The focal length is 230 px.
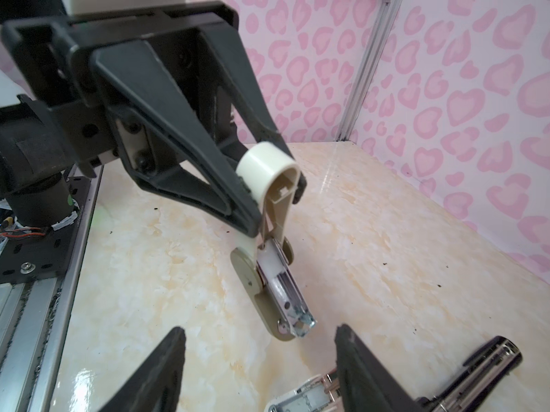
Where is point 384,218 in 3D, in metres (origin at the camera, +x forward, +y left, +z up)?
(0.490, -0.221, -0.024)

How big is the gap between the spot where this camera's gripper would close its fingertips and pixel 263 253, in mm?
39

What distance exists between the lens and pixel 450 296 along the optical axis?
0.37m

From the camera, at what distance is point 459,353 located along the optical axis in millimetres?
300

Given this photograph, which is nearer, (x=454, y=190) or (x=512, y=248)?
(x=512, y=248)

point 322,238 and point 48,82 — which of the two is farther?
point 322,238

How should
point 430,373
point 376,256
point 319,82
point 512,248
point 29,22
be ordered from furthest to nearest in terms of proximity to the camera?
point 319,82 > point 512,248 > point 376,256 > point 430,373 > point 29,22

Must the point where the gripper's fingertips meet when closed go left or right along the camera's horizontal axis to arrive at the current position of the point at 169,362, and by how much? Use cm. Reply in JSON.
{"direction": "left", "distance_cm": 2.8}

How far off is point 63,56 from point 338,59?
770 mm

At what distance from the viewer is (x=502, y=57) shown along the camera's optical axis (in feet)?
1.60

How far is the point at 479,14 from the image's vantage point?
1.675 ft

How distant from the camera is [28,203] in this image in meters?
0.26

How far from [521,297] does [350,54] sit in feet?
2.18

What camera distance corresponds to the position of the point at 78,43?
7.2 cm

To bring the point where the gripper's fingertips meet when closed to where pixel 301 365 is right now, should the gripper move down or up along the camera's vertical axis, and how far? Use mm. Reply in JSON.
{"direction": "down", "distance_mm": 110}

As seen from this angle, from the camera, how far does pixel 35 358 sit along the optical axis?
0.20 meters

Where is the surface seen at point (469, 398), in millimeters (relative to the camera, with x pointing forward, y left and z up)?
(238, -188, -176)

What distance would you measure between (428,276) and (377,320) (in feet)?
0.47

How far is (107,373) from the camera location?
0.21m

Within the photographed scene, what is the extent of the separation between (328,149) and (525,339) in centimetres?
52.4

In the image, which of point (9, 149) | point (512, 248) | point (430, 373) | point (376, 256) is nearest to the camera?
point (9, 149)

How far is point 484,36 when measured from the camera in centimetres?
50.7

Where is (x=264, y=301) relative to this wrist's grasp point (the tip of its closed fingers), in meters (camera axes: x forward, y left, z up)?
(0.037, -0.002, 0.000)

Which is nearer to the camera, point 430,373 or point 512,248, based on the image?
point 430,373

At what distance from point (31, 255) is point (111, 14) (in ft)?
1.04

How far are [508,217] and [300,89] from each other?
56.9 centimetres

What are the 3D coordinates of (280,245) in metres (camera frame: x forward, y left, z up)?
(0.126, -0.002, -0.020)
